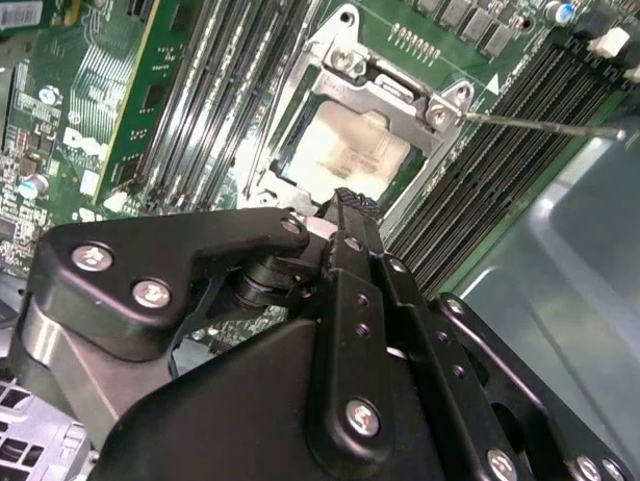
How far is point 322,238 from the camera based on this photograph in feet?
0.421

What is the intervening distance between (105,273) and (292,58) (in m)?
0.124

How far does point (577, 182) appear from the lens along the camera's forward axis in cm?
18.6

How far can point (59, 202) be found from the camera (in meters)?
0.195

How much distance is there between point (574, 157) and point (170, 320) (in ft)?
0.629

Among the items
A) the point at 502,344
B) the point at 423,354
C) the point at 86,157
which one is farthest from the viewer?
the point at 86,157

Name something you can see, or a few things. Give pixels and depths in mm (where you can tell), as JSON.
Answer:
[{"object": "thin locking lever", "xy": [540, 125]}, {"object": "cpu", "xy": [347, 148], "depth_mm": 175}]

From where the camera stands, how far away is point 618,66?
0.504 feet

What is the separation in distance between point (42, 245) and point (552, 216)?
19.7cm

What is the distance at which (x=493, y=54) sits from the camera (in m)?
0.156

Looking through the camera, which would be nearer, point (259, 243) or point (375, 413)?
point (375, 413)

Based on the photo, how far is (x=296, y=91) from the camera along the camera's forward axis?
6.59 inches

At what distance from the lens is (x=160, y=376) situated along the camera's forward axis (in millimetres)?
68

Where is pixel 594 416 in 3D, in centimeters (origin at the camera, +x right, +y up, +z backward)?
(9.0, -5.8, -13.5)

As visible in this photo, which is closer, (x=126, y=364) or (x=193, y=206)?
(x=126, y=364)

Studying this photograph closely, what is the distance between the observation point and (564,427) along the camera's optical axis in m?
0.088

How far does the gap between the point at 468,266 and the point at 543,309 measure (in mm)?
50

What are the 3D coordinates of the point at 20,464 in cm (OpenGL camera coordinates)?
(-15.4, -11.5, -21.0)
